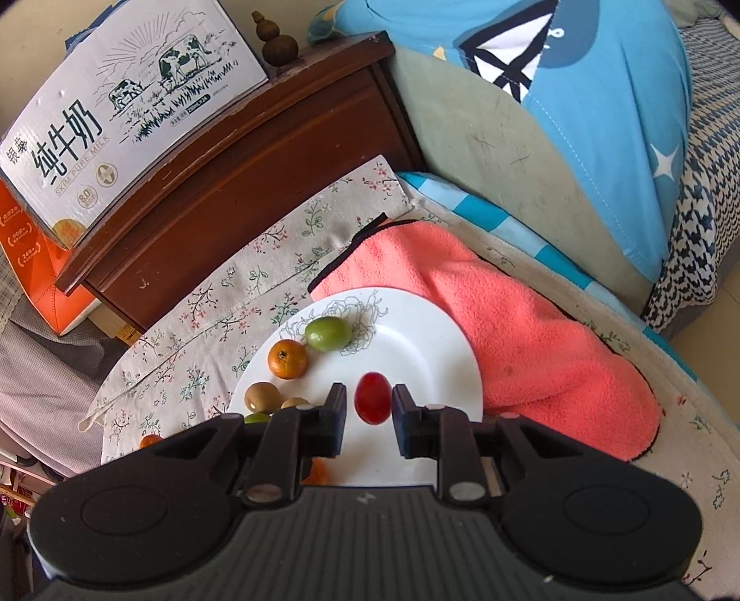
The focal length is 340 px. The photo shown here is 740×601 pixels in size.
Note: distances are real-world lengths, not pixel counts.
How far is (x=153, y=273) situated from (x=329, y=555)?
425mm

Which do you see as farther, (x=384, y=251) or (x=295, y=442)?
(x=384, y=251)

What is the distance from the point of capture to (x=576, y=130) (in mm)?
151

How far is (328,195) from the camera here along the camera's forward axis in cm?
37.4

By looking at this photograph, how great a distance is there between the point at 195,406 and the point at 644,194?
1.324 feet

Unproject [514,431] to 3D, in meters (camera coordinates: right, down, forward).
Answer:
(0.038, 0.031, 0.078)

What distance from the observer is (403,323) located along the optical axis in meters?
0.242

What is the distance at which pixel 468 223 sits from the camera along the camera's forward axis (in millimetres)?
317

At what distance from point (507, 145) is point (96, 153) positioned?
0.441 meters

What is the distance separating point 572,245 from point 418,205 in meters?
0.176

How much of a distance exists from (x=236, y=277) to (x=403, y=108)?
285 mm

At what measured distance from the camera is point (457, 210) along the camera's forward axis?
0.334 meters

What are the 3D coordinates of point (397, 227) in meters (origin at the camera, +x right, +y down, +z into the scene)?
(0.027, -0.071, 0.287)

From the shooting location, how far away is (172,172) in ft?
0.968

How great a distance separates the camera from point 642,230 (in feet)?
0.517

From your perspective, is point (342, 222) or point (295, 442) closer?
point (295, 442)

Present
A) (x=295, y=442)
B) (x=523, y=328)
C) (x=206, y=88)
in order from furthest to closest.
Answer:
(x=206, y=88) → (x=523, y=328) → (x=295, y=442)

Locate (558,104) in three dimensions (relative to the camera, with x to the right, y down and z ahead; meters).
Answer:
(0.112, -0.120, 0.150)

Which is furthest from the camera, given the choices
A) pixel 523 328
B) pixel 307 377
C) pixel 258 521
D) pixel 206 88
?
pixel 206 88

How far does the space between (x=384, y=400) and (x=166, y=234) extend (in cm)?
33.9

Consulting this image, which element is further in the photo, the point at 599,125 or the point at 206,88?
the point at 206,88

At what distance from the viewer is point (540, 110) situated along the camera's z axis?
0.546ft

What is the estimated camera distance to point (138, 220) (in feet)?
1.014
